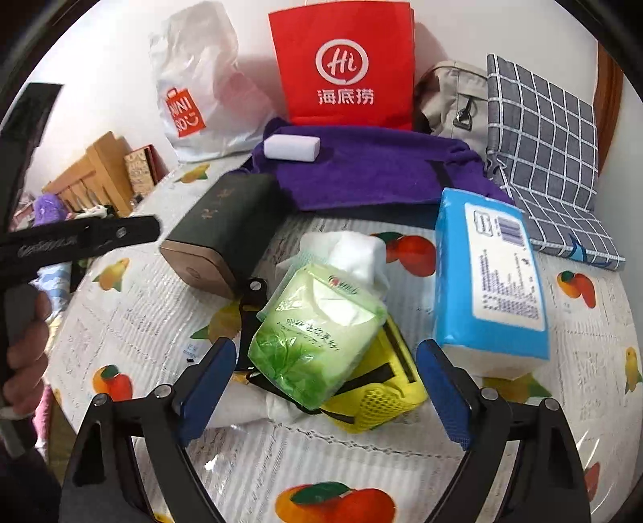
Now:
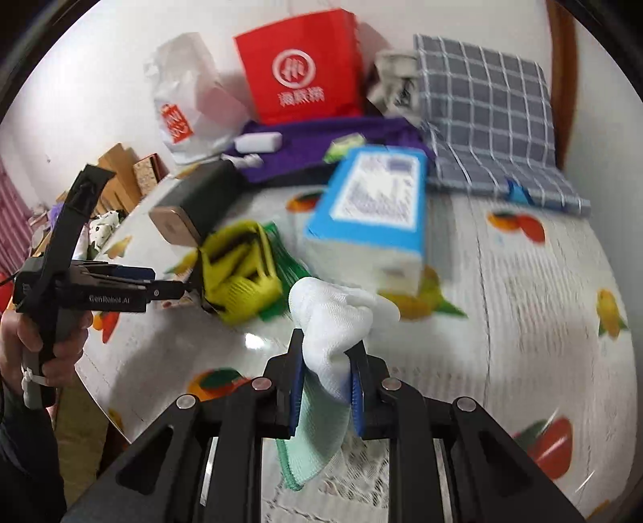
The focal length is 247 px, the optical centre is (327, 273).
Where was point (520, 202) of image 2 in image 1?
[576, 259]
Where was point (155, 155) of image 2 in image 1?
[150, 147]
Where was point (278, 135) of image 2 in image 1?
[317, 141]
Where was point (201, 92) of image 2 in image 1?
[221, 77]
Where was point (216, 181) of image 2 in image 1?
[257, 209]
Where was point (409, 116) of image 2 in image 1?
[469, 141]
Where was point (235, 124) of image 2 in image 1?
[258, 120]
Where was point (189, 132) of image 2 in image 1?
[200, 125]
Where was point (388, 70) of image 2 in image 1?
[450, 84]
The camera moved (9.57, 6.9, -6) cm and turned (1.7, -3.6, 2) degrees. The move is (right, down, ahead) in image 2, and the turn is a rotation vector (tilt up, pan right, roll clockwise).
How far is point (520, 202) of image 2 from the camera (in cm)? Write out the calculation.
In image 1: (576, 259)
Lens distortion: too large to triangulate
Depth ≈ 24.2 cm
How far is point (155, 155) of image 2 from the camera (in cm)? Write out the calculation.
In image 1: (150, 147)
Lens distortion: too large to triangulate
Depth ≈ 70.8 cm
